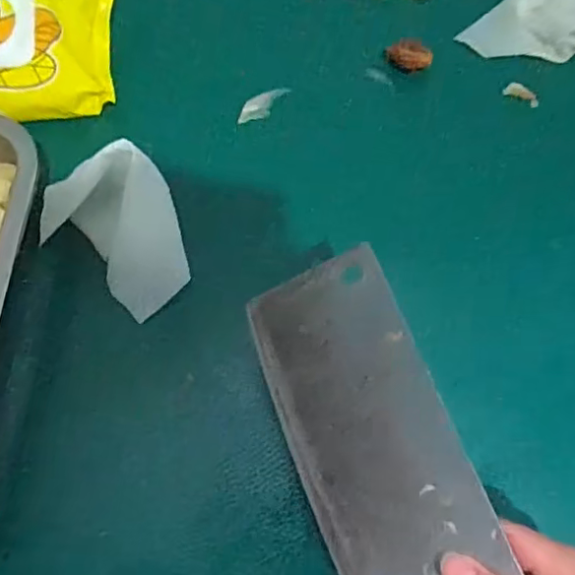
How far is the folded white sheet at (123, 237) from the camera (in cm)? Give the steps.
Edges: (52, 183), (166, 304)
Real size ~ 10.3 cm
Size in pixels = sqrt((166 - 52)**2 + (304 - 183)**2) = 166 px
Focal length ~ 570 px
Depth = focal length * real size / size in pixels = 570 * 10.3 / 166 = 35.4 cm
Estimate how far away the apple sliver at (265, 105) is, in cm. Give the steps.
Edges: (238, 116), (289, 92)
Real size ~ 4.0 cm
Size in pixels = sqrt((289 - 238)**2 + (116 - 92)**2) = 56 px
Depth = focal length * real size / size in pixels = 570 * 4.0 / 56 = 40.7 cm
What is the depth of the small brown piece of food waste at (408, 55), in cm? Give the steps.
Edges: (384, 50), (432, 61)
Real size ~ 3.5 cm
Size in pixels = sqrt((432 - 384)**2 + (61 - 50)**2) = 49 px
Depth = focal length * real size / size in pixels = 570 * 3.5 / 49 = 40.7 cm
